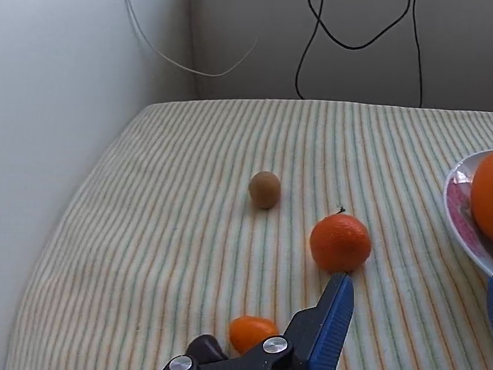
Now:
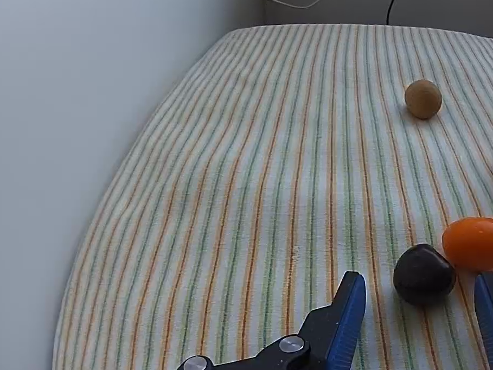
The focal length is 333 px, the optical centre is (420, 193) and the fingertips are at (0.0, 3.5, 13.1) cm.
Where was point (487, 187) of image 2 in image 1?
[292, 281]
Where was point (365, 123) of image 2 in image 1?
[212, 215]
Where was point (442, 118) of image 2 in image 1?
[282, 208]
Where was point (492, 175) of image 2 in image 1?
[305, 267]
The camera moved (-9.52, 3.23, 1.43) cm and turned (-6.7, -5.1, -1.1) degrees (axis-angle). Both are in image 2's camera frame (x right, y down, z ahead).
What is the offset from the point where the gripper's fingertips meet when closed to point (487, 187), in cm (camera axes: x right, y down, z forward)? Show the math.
Match in image 1: (292, 281)
Lens distortion: large, but it mostly cancels out here
Corrected for the turn = (292, 281) rotated by (6.7, 5.1, 1.1) degrees = (326, 236)
Shift in x = 326 - 487 = -161 px
Pixels from centre = 326 - 420 = -94 px
Depth = (focal length × move right - pixels from centre × move ahead) / shift = (333 × (-9.52) - (-94) × 1.43) / (-161) = (-3170.16 - (-134.42)) / (-161) = -3035.74 / (-161) = 18.9 cm
Right of the camera = (x - centre x) × depth / focal length = (487 - 420) × 18.9 / 333 = 3.8 cm
Down from the camera = (y - centre y) × depth / focal length = (187 - 193) × 18.9 / 333 = -0.3 cm
From the fingertips = (right, down, depth) - fingertips = (3.8, -0.3, 18.9) - (0.0, 3.5, 13.1) = (3.8, -3.8, 5.8) cm
Would the fingertips close on that exact spot? no
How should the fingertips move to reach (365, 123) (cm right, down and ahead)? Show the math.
Match in image 1: (212, 215)
Lens distortion: too large to triangulate
Depth by eye ≈ 20.2 cm
Right of the camera ≈ -3.4 cm
Down from the camera ≈ -4.4 cm
From the fingertips = (right, down, depth) - fingertips = (-3.4, -4.4, 20.2) - (0.0, 3.5, 13.1) = (-3.4, -7.9, 7.1) cm
Would the fingertips close on that exact spot? no
